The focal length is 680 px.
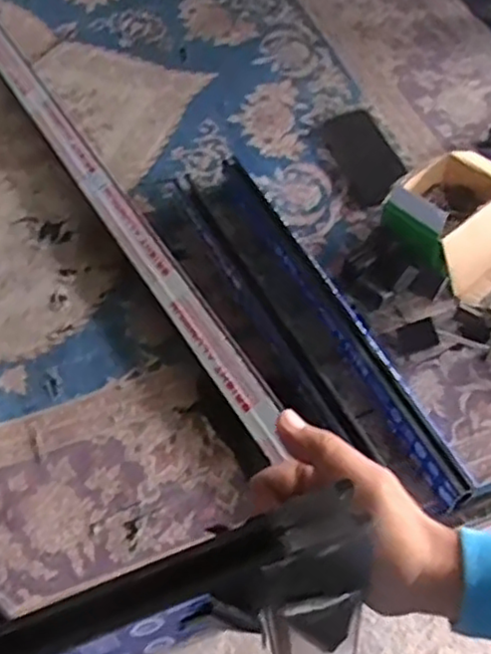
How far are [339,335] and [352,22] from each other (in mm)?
626

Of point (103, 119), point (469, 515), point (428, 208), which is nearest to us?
point (469, 515)

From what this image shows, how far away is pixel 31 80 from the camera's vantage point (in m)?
1.024

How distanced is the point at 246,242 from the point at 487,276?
298 millimetres

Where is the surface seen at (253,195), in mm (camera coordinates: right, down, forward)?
(10, -165, 870)

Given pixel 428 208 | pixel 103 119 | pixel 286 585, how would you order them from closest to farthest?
1. pixel 286 585
2. pixel 428 208
3. pixel 103 119

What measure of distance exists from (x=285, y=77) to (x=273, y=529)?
88.0 centimetres

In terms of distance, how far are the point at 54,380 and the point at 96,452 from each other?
110mm

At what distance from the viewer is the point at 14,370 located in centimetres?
80.4

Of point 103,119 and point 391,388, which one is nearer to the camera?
point 391,388

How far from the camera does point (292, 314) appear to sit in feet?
2.694

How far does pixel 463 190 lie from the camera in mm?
867

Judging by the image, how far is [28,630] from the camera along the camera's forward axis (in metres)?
0.297

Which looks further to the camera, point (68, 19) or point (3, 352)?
point (68, 19)

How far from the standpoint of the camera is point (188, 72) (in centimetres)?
108.1

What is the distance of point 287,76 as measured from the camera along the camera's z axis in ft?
3.486

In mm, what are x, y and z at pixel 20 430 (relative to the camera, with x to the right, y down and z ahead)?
(-255, 117, 763)

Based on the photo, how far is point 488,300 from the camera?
832 millimetres

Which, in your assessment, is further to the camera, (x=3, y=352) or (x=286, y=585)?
(x=3, y=352)

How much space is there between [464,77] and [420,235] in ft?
1.228

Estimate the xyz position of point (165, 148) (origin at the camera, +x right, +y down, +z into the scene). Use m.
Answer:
(-0.115, -0.255, 0.990)

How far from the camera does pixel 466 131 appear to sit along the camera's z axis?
3.227 feet

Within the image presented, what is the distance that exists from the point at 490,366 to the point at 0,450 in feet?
1.832
